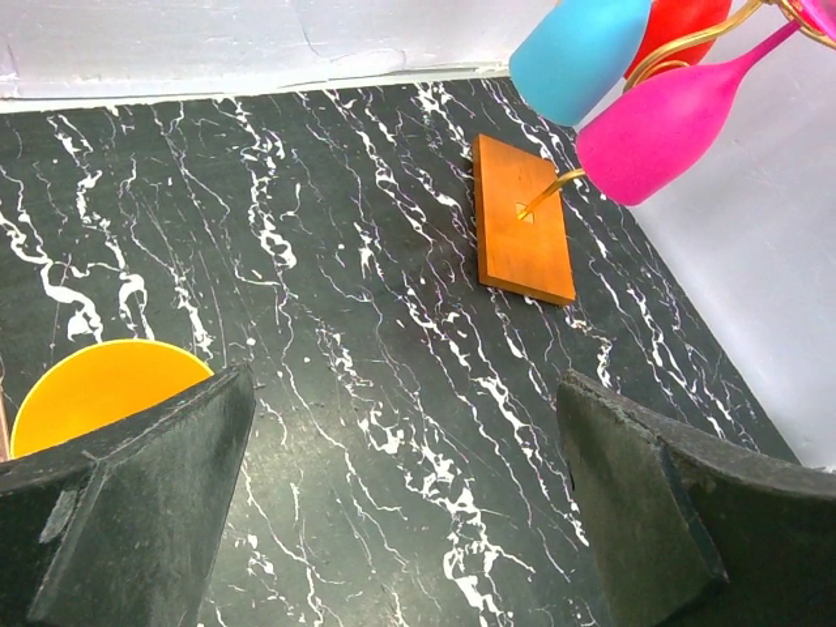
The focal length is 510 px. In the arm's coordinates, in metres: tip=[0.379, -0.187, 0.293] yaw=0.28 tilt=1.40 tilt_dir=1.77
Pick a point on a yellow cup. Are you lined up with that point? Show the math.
Yellow cup: pixel (114, 379)
Spot straight below the gripper: (234, 510)
Gap right in the image: about -0.085 m
Gap up in the image: about 0.036 m
Image right, in the arm's axes = (cos(yaw), sin(yaw)) = (cos(0.28), sin(0.28)) = (0.961, 0.276)
Image up, in the arm's axes = (-sin(yaw), cos(yaw)) = (-0.276, 0.961)
Move = gap right * image right + gap up * image up = -0.085 * (0.961, 0.276) + 0.036 * (-0.276, 0.961) = (-0.092, 0.011) m
Target = tip + move = (0.379, -0.187) + (-0.092, 0.011) = (0.287, -0.176) m
Distance to move = sqrt((-0.092)^2 + 0.011^2) = 0.093 m
Lined up (within 0.02 m)? 0.093 >= 0.02, so no
